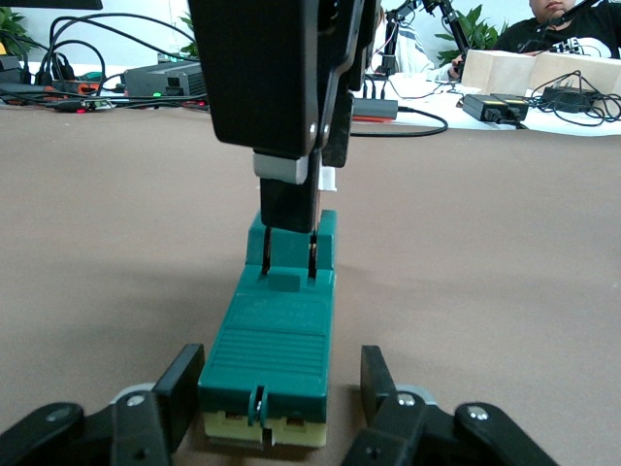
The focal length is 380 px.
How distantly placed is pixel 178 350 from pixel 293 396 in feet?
0.250

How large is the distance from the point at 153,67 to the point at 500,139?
0.618 meters

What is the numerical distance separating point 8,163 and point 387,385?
0.442 m

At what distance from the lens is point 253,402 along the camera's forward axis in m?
0.121

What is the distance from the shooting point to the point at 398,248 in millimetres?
259

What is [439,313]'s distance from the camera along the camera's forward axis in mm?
201

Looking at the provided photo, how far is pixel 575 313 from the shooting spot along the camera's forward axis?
8.07 inches

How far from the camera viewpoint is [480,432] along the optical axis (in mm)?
97

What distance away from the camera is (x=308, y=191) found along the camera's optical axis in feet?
0.492

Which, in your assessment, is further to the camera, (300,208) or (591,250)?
(591,250)

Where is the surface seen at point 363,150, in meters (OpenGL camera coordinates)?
(0.060, 0.104, -0.455)

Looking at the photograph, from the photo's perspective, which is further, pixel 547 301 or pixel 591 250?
pixel 591 250

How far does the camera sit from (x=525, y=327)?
0.635 ft

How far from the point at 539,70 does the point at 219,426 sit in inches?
43.39

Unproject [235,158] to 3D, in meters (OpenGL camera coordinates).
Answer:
(-0.086, 0.087, -0.415)

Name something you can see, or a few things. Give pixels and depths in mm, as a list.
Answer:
- load switch (277,331): 144 mm

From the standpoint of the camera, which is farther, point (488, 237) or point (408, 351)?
point (488, 237)

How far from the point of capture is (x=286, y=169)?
5.26 inches
